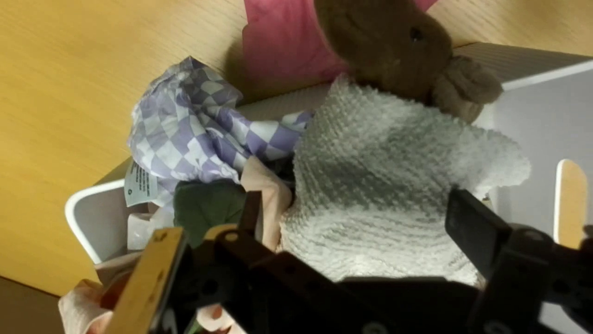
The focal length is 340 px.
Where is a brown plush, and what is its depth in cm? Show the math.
Pixel: (387, 38)
Endpoints: (374, 86), (432, 18)
Span in the image = sqrt((432 - 374)^2 + (86 - 18)^2) = 89 px
Actual span: about 4.0 cm
Depth = focal length * actual span / span in the image = 340 * 4.0 / 89 = 15.3 cm
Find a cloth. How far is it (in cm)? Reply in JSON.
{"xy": [194, 140], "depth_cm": 20.4}
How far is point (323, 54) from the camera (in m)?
0.329
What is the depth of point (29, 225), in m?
0.449
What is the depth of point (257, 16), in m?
0.317
